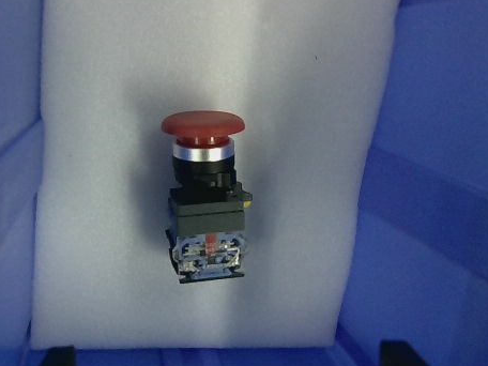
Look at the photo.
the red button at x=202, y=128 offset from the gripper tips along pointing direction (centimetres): 6.8
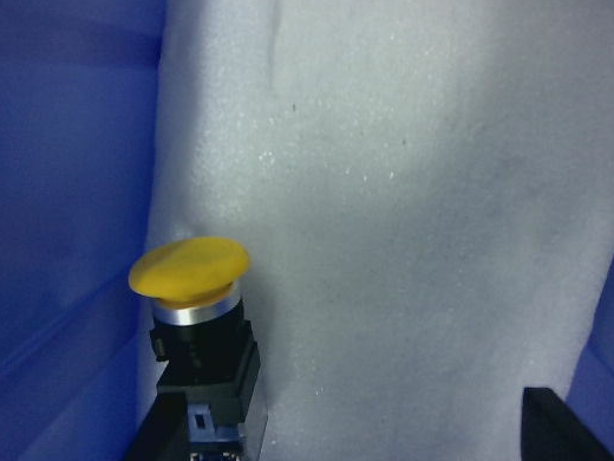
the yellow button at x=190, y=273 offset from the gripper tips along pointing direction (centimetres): 1.7
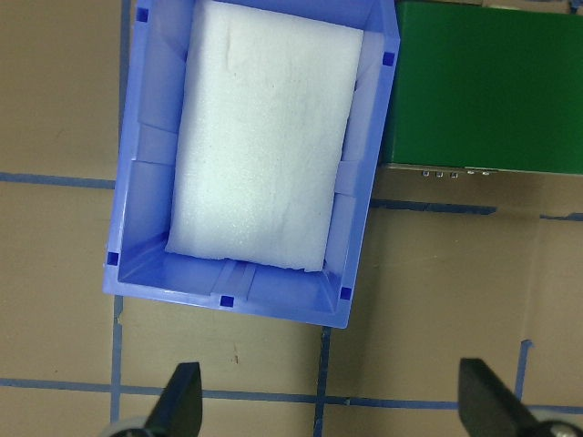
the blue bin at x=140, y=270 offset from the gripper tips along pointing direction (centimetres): 21.0
